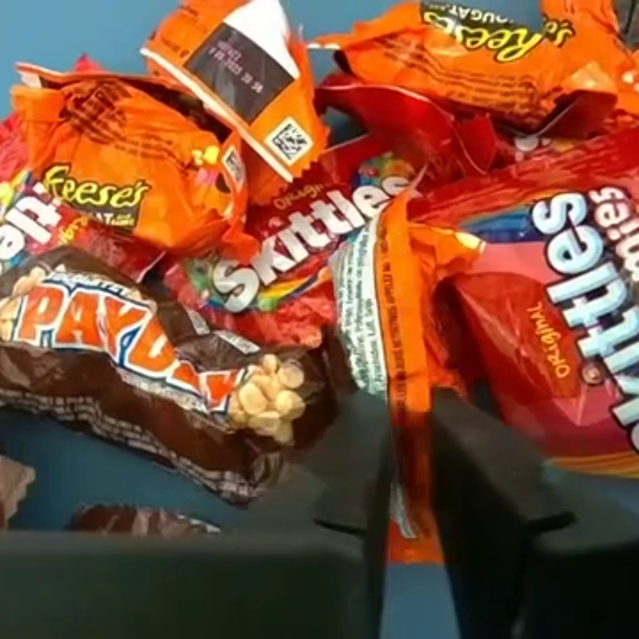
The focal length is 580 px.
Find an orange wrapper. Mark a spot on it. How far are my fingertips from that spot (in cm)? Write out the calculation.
Where the fingertips would meet: pixel (405, 426), depth ~ 11.0 cm
Orange wrapper: pixel (132, 157), depth ~ 13.6 cm
Forward = object depth - fingertip depth = 13.6 - 11.0 = 2.6 cm
Right of the fingertips ~ -6.2 cm
Down from the fingertips ~ -5.9 cm
Total distance = sqrt(forward**2 + right**2 + down**2) = sqrt(2.6**2 + (-6.2)**2 + (-5.9)**2) = 8.9 cm
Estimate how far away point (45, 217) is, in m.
0.148
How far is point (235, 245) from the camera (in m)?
0.138
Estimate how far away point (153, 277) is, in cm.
14.3
